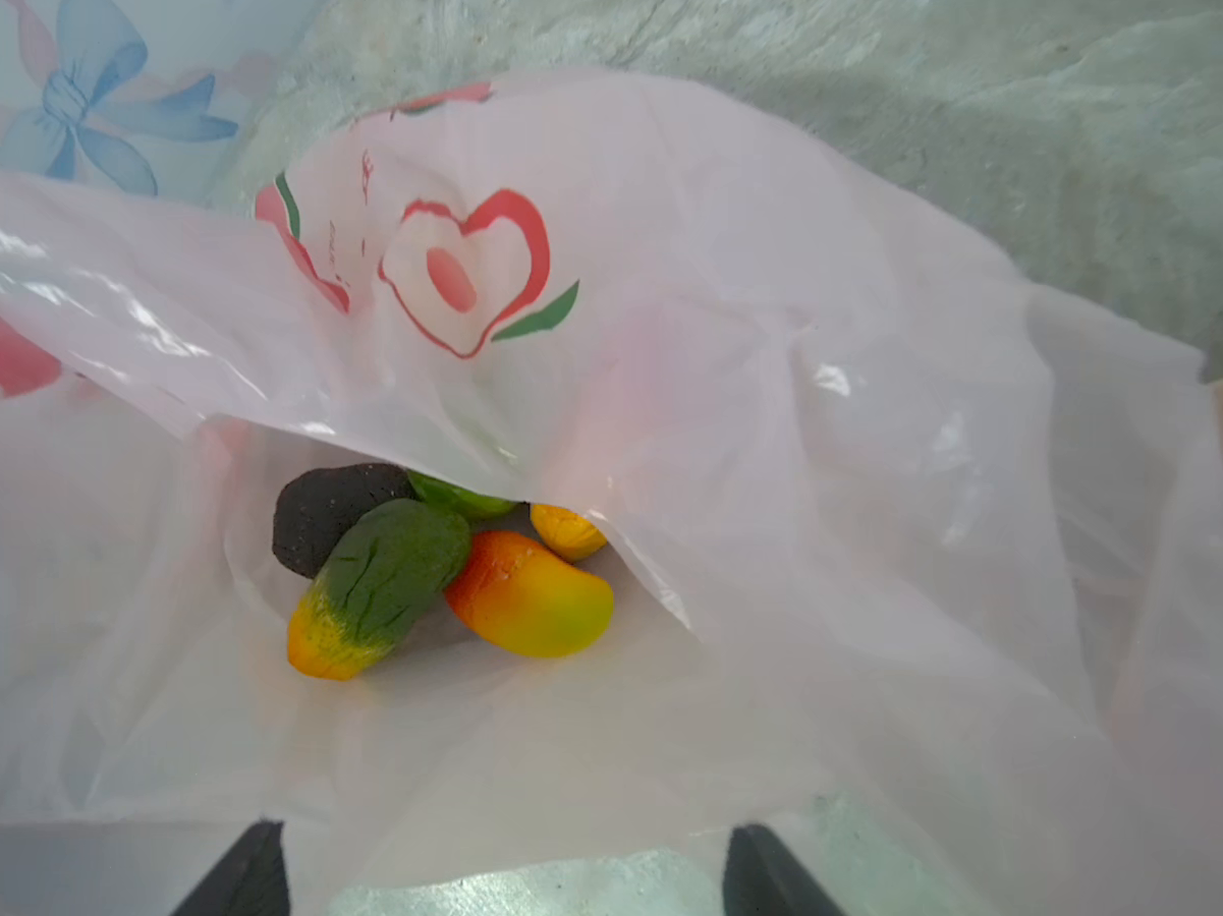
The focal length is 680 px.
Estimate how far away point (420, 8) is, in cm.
48.1
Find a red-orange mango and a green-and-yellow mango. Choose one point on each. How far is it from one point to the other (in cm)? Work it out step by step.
Red-orange mango: at (530, 607), depth ≈ 27.7 cm
Green-and-yellow mango: at (372, 591), depth ≈ 26.5 cm
Difference across the image ≈ 6.2 cm
Depth difference = 27.7 - 26.5 = 1.2 cm
Total distance = √(difference across the image² + depth difference²) = √(6.2² + 1.2²) = 6.3 cm
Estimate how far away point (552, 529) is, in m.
0.295
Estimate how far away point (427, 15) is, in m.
0.477
